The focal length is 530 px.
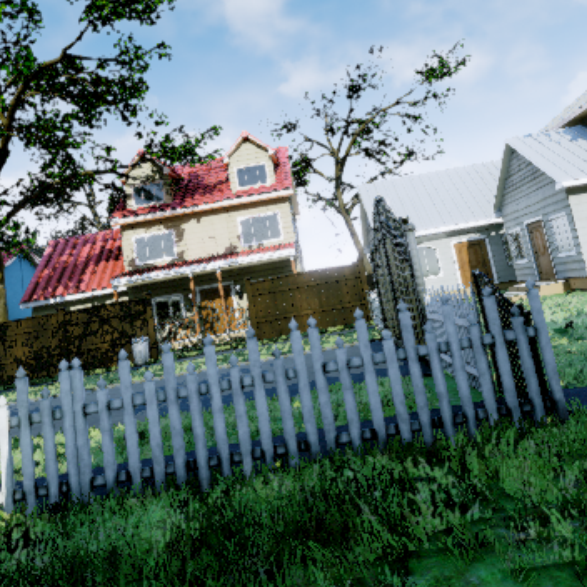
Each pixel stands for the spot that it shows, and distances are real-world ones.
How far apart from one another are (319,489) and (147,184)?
23.8 meters

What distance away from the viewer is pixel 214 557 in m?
3.14

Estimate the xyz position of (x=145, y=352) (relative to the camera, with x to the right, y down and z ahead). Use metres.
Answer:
(-5.43, 2.01, 20.50)

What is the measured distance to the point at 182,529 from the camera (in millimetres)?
3414

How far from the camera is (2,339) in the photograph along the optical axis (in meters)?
21.3

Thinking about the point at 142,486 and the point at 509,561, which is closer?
the point at 509,561

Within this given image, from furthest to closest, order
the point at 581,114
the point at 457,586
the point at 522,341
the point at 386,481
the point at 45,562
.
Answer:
1. the point at 581,114
2. the point at 522,341
3. the point at 386,481
4. the point at 45,562
5. the point at 457,586

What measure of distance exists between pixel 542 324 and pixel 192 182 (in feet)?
78.0

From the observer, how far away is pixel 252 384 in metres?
4.70

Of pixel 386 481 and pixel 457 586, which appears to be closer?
pixel 457 586

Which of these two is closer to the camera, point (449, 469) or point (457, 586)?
point (457, 586)

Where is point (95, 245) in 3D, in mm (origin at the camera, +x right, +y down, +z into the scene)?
(-10389, -2694, 28342)

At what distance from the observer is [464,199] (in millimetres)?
25378

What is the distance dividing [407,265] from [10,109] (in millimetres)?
18674

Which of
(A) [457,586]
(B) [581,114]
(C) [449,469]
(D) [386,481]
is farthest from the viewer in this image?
(B) [581,114]

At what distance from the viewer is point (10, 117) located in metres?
21.0

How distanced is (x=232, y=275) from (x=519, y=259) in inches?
490

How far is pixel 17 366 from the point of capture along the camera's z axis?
21323 mm

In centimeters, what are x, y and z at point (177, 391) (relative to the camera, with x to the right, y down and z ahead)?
(-97, 78, 473)

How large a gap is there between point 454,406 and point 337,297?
14693 mm

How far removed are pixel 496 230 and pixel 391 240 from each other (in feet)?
50.4

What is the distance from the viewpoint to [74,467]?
4.77 m

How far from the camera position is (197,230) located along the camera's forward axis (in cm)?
2490
